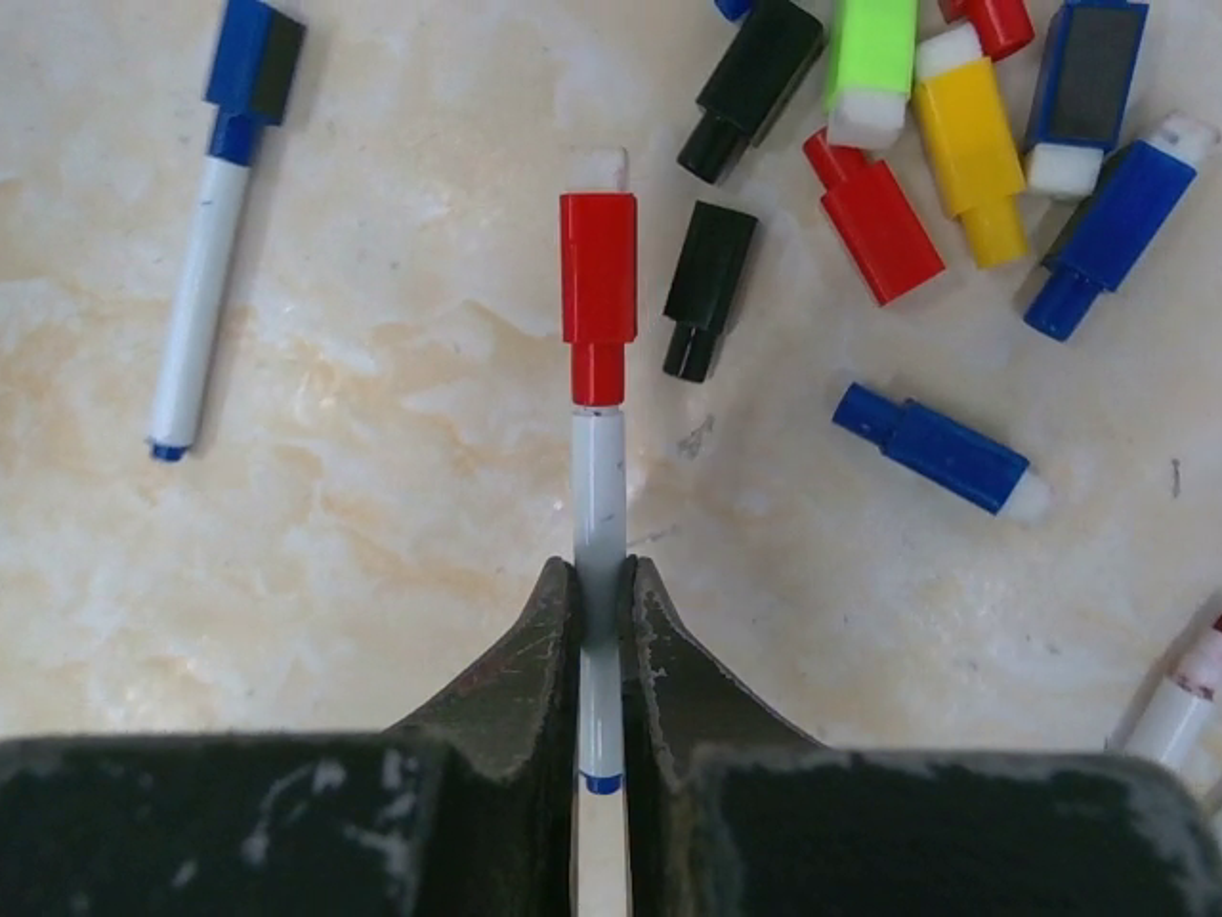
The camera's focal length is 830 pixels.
How long is the blue cap at pixel (919, 438) please?

It comes to about 3.4cm.

Report the longest visible dimension of the red cap at pixel (598, 214).

Roughly 3.3cm.

I'm about to grab the blue cap at pixel (919, 438). How wide is it?

About 1.1cm, judging by the image.

I'm curious how wide the red cap at pixel (598, 214) is.

Just about 1.2cm.

